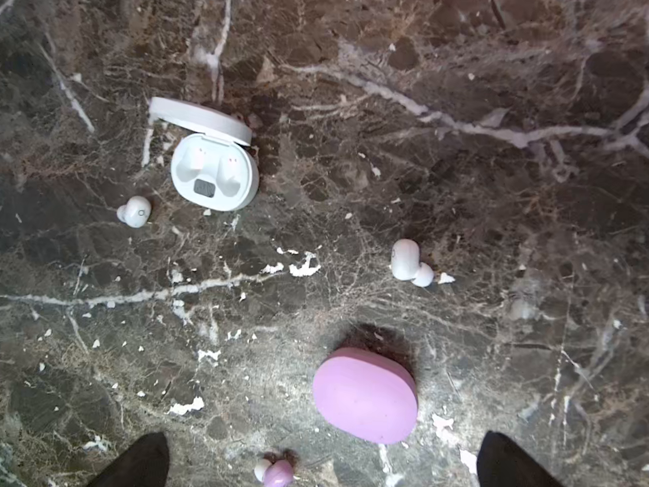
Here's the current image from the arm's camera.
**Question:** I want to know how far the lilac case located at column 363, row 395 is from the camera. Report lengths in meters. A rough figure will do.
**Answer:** approximately 0.18 meters

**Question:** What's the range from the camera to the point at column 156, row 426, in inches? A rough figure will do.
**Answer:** approximately 10 inches

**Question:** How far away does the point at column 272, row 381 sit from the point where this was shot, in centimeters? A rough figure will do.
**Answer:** approximately 22 centimeters

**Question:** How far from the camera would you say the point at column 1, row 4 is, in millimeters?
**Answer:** approximately 285 millimeters

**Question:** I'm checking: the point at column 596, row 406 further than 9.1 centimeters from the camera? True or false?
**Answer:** true

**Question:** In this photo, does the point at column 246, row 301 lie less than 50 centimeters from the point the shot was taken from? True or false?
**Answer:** true

